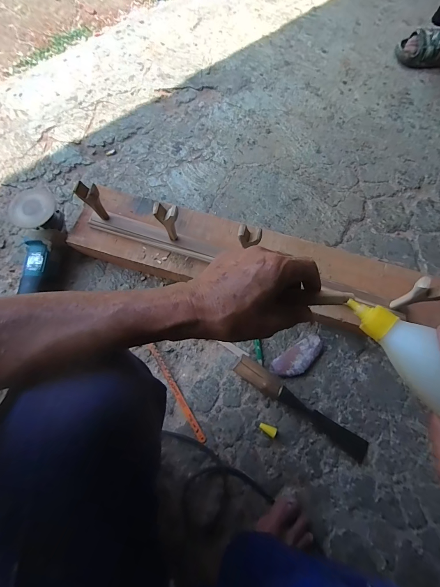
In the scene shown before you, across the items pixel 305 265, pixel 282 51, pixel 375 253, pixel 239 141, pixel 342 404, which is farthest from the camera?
pixel 282 51

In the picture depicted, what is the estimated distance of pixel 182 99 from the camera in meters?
0.777

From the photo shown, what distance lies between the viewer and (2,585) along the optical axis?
243 mm

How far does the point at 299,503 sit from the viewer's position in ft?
1.774

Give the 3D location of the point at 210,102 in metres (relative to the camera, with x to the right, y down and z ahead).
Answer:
(-0.028, -0.559, 0.770)

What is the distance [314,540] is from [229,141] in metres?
0.874

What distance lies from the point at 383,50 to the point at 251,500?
127.0 cm

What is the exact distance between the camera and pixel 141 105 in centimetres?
76.2

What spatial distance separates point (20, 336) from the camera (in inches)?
8.35

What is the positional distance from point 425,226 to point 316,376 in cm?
46.4

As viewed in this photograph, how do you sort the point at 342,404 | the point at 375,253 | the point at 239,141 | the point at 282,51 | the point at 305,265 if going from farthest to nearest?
the point at 282,51 > the point at 239,141 > the point at 375,253 > the point at 342,404 > the point at 305,265

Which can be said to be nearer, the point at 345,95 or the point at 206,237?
the point at 206,237

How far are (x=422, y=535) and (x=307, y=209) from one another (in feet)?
2.157

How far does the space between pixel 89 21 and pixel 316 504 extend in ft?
5.305

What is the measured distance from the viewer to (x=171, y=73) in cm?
79.0

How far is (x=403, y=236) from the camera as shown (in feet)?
2.210

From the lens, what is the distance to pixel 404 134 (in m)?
0.742

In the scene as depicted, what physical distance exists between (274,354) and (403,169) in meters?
0.602

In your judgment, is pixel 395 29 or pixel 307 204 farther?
pixel 395 29

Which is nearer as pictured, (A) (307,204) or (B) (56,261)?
(B) (56,261)

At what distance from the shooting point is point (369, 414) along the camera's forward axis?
22.75 inches

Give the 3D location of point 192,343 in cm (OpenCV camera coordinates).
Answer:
(-5.8, 9.9, 61.7)

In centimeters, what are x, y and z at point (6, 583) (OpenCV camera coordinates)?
(-15.9, 21.3, 24.0)
